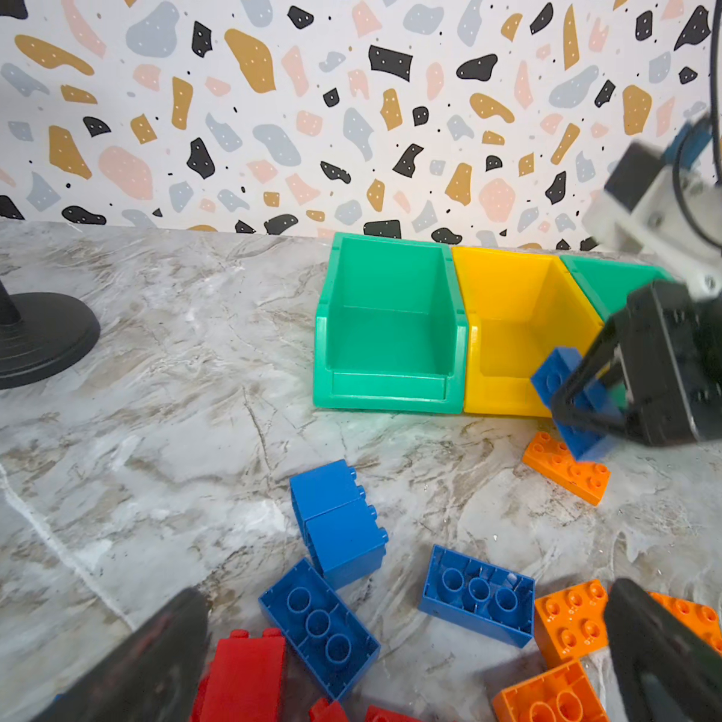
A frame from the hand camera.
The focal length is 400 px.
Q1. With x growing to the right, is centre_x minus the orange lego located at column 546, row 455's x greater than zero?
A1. No

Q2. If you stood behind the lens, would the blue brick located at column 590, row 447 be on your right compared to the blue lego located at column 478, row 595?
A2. Yes

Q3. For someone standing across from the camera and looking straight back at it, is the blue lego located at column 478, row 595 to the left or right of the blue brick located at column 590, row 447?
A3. Right

